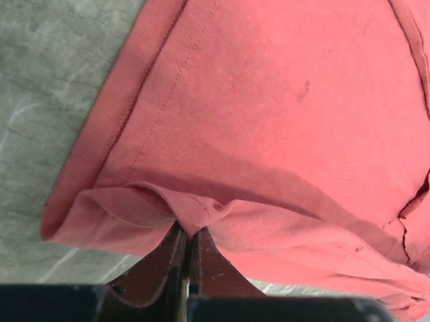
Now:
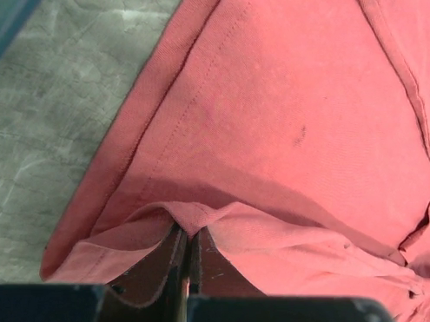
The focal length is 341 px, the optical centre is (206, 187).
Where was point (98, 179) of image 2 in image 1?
[97, 127]
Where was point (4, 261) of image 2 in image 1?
[1, 215]
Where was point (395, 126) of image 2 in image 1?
[398, 85]
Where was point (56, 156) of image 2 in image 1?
[53, 100]
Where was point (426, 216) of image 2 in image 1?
[425, 183]
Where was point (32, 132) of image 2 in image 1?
[26, 71]
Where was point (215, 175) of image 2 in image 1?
[218, 129]
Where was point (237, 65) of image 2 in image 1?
[240, 7]
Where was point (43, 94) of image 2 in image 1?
[36, 28]
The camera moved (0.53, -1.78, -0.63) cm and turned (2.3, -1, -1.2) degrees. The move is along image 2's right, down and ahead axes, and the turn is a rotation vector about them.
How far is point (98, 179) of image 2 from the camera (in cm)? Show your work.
In image 1: (97, 127)
Lens distortion: small
Corrected for the turn = (97, 127) rotated by (-2.3, 1, 1.2) degrees = (105, 139)
Parallax in y = 139 - 179 = -40 px
Pixels from centre = 139 - 187 = -48 px
Depth = (focal length × move down - pixels from centre × move ahead) / parallax = (341 × (-1.78) - (-48) × (-0.63)) / (-40) = (-606.98 - 30.24) / (-40) = -637.22 / (-40) = 15.9 cm
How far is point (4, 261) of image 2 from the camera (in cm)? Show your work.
In image 1: (1, 215)
Lens distortion: small
Corrected for the turn = (1, 215) rotated by (-2.3, 1, 1.2) degrees = (8, 224)
Parallax in y = 224 - 261 = -37 px
Pixels from centre = 224 - 187 = 37 px
Depth = (focal length × move down - pixels from centre × move ahead) / parallax = (341 × (-1.78) - 37 × (-0.63)) / (-37) = (-606.98 - (-23.31)) / (-37) = -583.67 / (-37) = 15.8 cm
